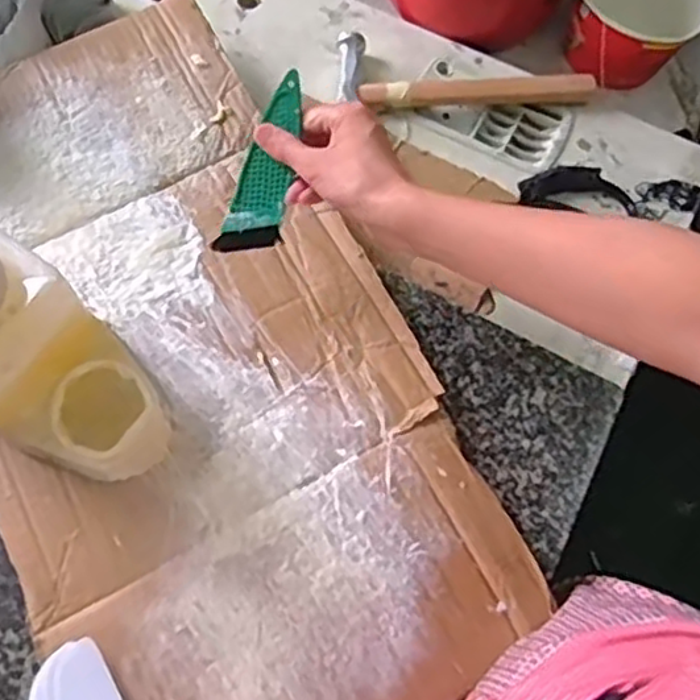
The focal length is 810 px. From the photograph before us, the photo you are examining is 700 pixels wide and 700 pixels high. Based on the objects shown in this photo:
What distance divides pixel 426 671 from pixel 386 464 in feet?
0.45

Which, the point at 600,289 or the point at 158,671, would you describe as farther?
the point at 158,671

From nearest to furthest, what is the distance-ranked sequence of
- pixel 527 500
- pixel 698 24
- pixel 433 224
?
1. pixel 433 224
2. pixel 527 500
3. pixel 698 24

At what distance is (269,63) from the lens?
767 millimetres

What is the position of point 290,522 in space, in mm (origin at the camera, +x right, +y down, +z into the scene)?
(-44, 122, 590)

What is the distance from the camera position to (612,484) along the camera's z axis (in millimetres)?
1396

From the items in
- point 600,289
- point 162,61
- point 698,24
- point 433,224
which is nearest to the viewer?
point 600,289

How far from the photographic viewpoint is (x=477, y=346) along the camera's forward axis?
66.0 centimetres

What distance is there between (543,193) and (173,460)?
1.305 feet

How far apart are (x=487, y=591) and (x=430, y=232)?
0.26 meters

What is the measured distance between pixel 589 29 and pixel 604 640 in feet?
1.86

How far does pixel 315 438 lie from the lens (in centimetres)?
61.3

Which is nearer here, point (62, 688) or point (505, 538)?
point (62, 688)

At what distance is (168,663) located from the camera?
0.55 m

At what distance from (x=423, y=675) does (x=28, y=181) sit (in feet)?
1.63

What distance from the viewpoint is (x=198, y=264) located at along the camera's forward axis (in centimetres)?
65.8

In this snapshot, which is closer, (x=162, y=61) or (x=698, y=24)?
(x=162, y=61)

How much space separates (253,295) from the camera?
0.65 m

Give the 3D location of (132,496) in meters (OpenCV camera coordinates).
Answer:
(-0.159, 0.105, 0.591)

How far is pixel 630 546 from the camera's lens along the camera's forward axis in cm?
139.9

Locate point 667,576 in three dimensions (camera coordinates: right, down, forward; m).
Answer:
(0.508, 0.360, 1.381)

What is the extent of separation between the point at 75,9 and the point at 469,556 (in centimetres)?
60.5

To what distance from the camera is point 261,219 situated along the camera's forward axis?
0.58 metres
